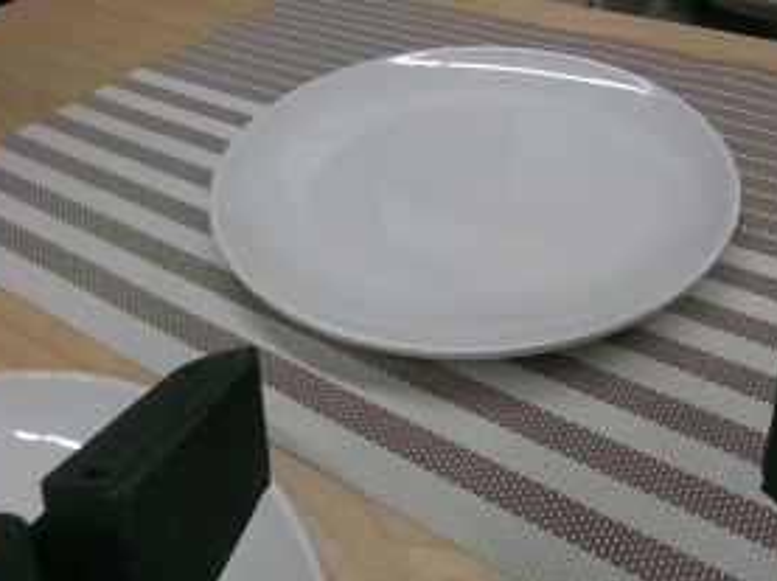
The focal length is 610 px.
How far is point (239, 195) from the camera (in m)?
0.235
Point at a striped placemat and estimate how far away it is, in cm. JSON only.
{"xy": [570, 458], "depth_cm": 17.1}
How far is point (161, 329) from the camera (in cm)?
21.0
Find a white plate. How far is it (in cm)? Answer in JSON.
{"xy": [475, 197], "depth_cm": 24.8}
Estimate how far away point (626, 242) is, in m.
0.224
